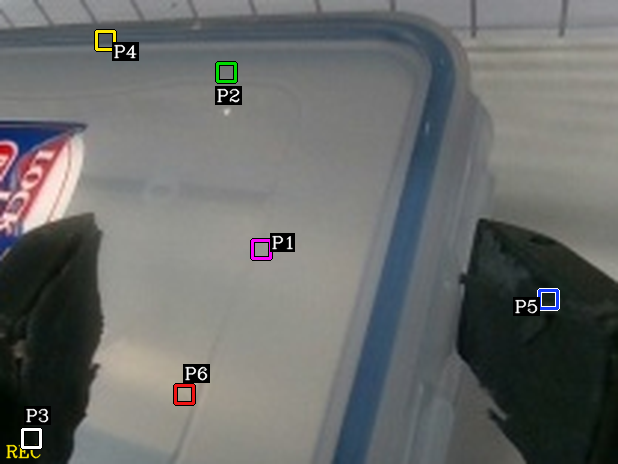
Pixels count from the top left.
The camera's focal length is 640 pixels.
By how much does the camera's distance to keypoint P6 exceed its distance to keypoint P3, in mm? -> About 48 millimetres.
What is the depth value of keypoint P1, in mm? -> About 110 millimetres.
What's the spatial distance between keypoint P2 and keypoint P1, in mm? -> About 58 millimetres.
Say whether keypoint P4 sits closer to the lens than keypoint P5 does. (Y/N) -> N.
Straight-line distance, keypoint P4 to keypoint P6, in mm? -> About 103 millimetres.
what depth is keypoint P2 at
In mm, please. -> About 150 millimetres.
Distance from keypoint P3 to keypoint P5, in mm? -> About 62 millimetres.
